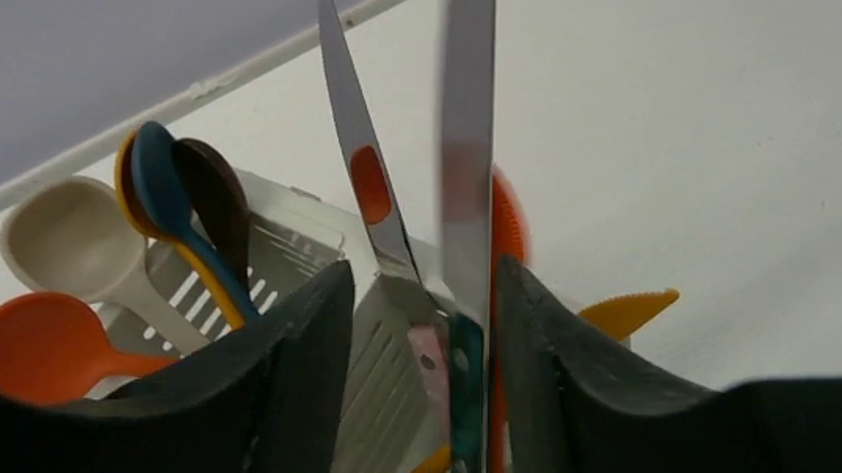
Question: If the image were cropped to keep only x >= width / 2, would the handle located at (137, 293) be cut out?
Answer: yes

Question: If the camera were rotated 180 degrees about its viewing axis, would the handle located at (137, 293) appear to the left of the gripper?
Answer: no

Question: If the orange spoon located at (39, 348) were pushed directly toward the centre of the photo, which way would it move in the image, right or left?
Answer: right

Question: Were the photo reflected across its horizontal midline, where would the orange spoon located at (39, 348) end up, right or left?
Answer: left

